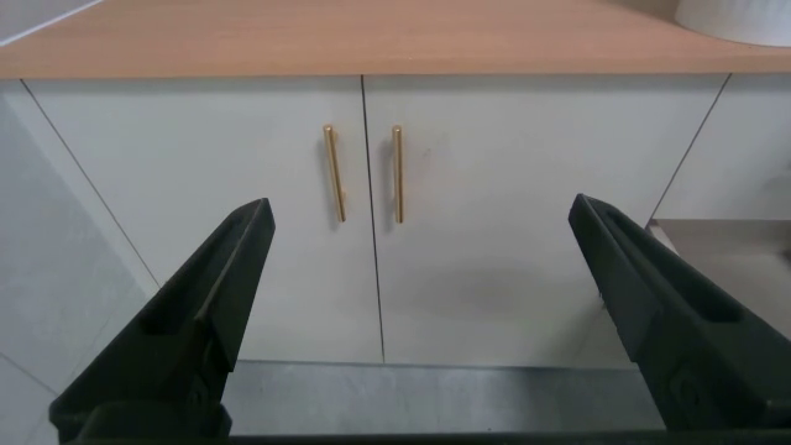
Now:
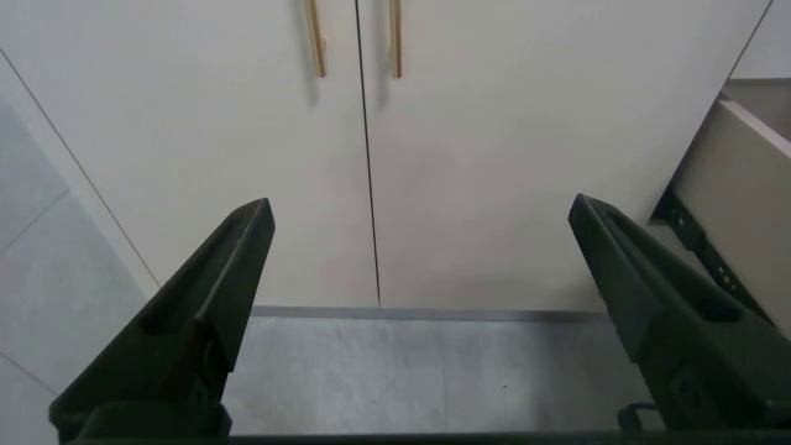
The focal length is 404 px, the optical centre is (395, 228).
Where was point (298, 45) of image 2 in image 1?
[324, 196]
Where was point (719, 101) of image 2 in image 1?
[650, 226]
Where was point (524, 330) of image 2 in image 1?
[508, 380]
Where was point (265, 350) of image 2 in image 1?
[285, 393]
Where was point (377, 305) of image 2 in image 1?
[381, 360]
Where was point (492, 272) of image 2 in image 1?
[478, 339]
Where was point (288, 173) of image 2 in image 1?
[312, 272]
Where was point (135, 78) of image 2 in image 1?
[198, 213]
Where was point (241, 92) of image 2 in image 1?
[279, 222]
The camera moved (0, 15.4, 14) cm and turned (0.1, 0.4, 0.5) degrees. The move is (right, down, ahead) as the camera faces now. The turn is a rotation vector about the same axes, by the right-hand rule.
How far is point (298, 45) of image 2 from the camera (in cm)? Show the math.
Same point in image 1: (324, 196)
Lens distortion: small
Corrected for the turn = (324, 196) rotated by (-0.1, -0.4, -0.5) degrees = (321, 197)
Disparity in y = 197 - 45 = 152 px
Pixels from centre = 197 - 228 = -31 px
Depth = (focal length * move down - pixels from centre * move ahead) / disparity = (404 * 15.4 - (-31) * 14) / 152 = (6221.6 - (-434)) / 152 = 6655.6 / 152 = 43.8 cm
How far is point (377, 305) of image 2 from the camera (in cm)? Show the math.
Same point in image 1: (381, 360)
Lens distortion: small
Corrected for the turn = (381, 360) rotated by (-0.1, -0.4, -0.5) degrees = (379, 361)
Disparity in y = 361 - 305 = 56 px
Pixels from centre = 361 - 228 = 133 px
Depth = (focal length * move down - pixels from centre * move ahead) / disparity = (404 * 15.4 - 133 * 14) / 56 = (6221.6 - 1862) / 56 = 4359.6 / 56 = 77.9 cm
